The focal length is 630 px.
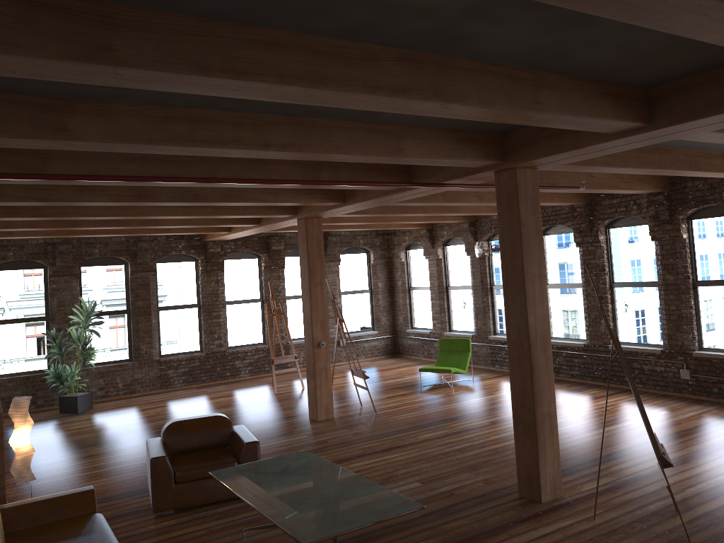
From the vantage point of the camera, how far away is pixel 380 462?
7.24 metres

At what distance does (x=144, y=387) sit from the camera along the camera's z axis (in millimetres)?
12775

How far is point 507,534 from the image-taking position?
5088 millimetres

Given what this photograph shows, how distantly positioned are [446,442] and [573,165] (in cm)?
381

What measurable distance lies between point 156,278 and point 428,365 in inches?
245

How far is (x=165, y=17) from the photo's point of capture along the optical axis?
2714 millimetres

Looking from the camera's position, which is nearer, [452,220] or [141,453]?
[141,453]

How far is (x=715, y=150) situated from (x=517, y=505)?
192 inches

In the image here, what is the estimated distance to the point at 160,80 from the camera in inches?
111

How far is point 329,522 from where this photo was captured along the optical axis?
4.16m

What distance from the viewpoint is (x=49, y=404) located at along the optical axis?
467 inches

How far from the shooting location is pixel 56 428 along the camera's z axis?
10.2 meters

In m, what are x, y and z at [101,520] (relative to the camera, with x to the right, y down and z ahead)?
(-2.03, 2.17, 4.88)

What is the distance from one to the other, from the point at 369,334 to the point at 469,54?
12.6 metres

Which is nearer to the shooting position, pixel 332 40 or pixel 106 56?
pixel 106 56

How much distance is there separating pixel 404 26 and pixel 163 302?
37.3 ft

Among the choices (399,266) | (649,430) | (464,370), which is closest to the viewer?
(649,430)

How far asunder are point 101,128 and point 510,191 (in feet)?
11.8

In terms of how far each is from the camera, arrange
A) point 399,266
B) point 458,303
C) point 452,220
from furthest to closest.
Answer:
point 399,266 → point 458,303 → point 452,220

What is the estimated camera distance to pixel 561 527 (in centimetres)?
517

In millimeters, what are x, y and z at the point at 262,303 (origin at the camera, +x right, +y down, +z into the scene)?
(-2284, 1405, 14400)

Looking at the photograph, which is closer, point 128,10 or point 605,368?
point 128,10

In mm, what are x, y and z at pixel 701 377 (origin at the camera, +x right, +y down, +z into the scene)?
(5020, 2004, 9274)
